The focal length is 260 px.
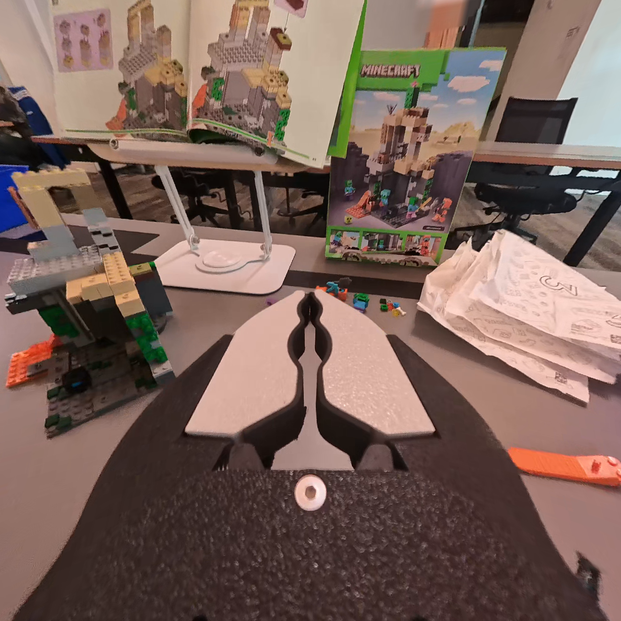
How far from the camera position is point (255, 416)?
0.068 meters

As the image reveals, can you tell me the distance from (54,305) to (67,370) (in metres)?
0.064

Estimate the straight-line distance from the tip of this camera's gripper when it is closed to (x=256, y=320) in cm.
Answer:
4.7

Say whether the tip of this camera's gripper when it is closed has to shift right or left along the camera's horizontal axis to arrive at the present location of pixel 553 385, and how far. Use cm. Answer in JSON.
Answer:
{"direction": "right", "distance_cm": 22.9}

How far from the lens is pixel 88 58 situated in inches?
12.37

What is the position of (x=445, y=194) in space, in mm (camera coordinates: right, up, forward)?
(195, 168, 377)

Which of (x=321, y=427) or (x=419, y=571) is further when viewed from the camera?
(x=321, y=427)

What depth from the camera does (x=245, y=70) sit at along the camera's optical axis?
26.4 centimetres

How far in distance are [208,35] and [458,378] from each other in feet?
1.394

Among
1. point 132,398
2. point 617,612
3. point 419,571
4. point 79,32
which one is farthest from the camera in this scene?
point 79,32

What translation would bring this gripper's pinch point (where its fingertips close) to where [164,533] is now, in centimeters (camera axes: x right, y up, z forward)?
(-2.5, -4.6, -10.0)

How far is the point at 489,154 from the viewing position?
1290 millimetres

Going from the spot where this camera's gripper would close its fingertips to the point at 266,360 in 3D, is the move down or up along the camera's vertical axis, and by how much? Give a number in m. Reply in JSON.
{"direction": "down", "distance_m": 0.025}

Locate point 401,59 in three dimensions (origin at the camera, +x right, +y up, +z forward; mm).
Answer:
(108, 297, 308)

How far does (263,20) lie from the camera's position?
26.2cm

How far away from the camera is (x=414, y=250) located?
42.5 cm

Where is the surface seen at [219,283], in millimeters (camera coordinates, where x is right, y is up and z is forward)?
(-134, 40, 384)

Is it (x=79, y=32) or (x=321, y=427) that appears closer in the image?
(x=321, y=427)

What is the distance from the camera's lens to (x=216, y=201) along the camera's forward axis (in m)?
2.881

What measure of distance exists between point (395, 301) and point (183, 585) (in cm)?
35.4

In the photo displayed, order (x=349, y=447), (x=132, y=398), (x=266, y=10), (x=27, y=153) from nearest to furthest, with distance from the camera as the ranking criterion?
(x=349, y=447), (x=132, y=398), (x=266, y=10), (x=27, y=153)

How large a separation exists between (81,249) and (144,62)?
232 millimetres

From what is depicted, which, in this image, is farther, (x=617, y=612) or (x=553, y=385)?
(x=553, y=385)

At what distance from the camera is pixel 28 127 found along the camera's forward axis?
2658mm

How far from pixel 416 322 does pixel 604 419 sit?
0.176 m

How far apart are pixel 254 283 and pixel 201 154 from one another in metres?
0.171

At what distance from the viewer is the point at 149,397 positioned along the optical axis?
23.6 cm
